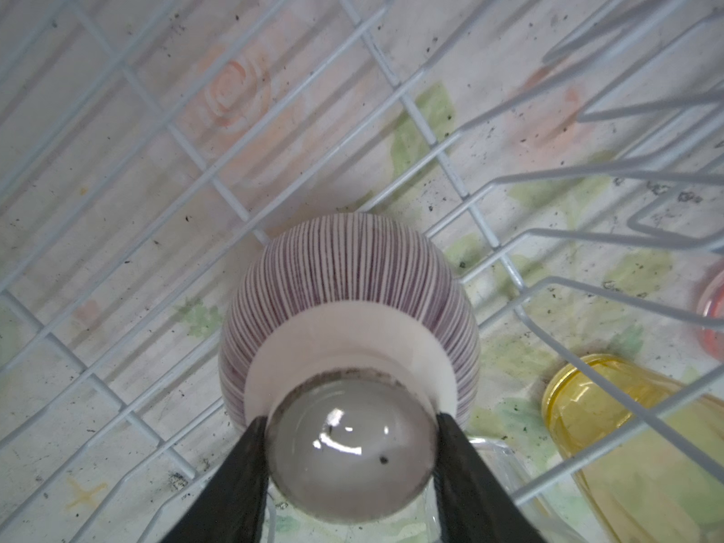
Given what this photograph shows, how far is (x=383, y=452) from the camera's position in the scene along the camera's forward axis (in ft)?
0.294

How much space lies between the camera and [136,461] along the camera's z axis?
186 millimetres

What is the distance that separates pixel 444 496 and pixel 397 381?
0.034m

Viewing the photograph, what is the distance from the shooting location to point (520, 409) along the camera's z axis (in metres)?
0.188

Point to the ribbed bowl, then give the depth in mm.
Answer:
(348,282), 99 mm

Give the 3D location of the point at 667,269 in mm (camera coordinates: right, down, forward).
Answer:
(164, -1, 170)

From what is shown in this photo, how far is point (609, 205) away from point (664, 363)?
0.321ft

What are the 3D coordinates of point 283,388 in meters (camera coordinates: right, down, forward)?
(-0.023, 0.031, 0.089)

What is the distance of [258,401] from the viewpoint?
0.317ft

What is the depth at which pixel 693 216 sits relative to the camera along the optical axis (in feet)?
0.535

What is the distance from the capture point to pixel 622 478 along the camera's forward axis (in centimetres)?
13.1

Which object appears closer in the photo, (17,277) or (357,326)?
(357,326)

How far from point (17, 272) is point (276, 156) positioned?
0.149 metres

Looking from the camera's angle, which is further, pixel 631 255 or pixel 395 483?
pixel 631 255

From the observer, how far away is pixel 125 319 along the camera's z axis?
0.163 meters

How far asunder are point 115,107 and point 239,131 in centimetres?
5.8

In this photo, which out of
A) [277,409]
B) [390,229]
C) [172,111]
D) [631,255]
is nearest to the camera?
[277,409]

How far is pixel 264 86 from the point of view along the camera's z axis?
0.452 feet
